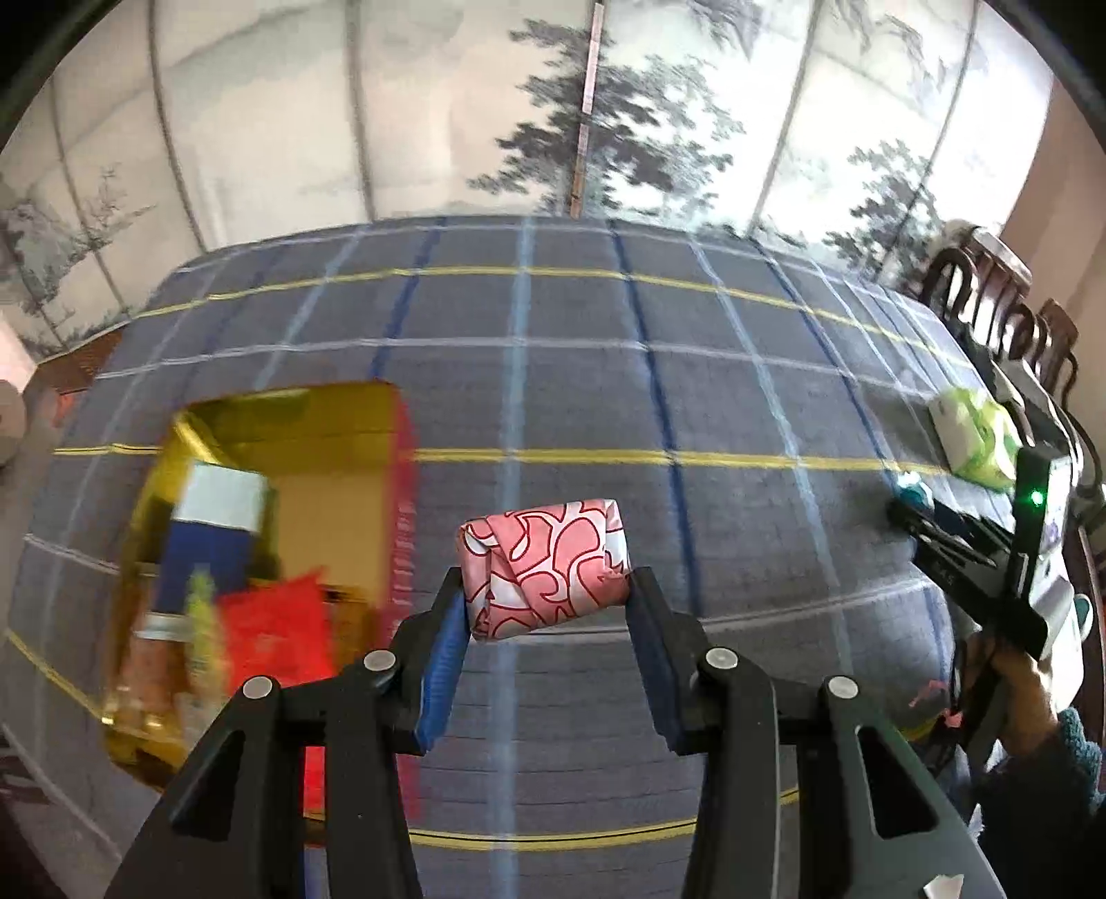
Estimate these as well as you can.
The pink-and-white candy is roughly 3.2cm across.
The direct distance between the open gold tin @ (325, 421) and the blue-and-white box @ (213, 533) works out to 10.1cm.
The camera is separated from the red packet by 14.3cm.
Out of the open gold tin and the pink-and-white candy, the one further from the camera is the open gold tin.
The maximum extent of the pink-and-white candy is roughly 4.5cm.
